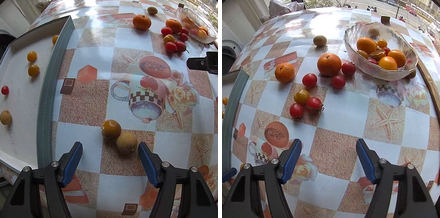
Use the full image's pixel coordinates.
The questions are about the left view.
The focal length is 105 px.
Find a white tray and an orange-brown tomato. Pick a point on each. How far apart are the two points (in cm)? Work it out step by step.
White tray: at (48, 95), depth: about 11.9 cm
Orange-brown tomato: at (111, 129), depth: about 11.3 cm
Difference across the image: about 9.3 cm
Depth difference = 11.9 - 11.3 = 0.6 cm
Distance = sqrt(difference across the image^2 + depth difference^2) = sqrt(9.3^2 + 0.6^2) = 9.3 cm
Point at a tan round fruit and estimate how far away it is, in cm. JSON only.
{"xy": [126, 143], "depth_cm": 10.6}
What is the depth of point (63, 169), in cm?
6.5
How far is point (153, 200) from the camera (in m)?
0.110
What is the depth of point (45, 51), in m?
0.150
